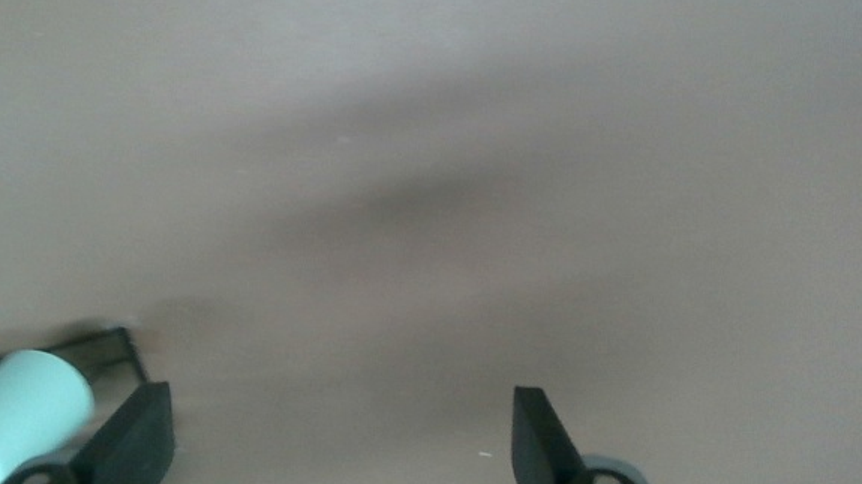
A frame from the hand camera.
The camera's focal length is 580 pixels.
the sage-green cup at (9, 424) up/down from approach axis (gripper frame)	down by 12.3 cm
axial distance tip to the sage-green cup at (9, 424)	20.8 cm
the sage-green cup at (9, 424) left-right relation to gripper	left
